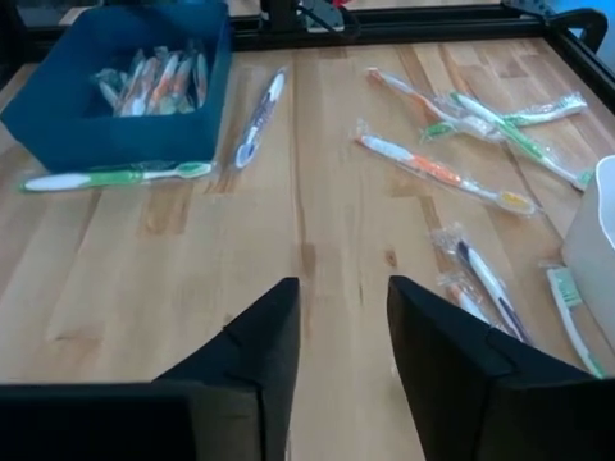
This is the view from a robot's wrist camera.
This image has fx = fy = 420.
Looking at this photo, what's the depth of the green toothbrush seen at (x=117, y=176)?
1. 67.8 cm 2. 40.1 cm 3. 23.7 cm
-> 2
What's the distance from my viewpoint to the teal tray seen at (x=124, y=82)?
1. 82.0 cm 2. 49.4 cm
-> 2
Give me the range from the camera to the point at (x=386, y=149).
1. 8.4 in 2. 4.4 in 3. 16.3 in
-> 3
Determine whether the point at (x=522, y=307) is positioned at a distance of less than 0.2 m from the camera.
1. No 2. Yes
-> 1
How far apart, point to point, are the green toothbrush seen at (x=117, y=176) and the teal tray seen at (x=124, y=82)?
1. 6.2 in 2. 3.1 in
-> 1
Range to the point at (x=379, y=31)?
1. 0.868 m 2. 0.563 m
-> 2
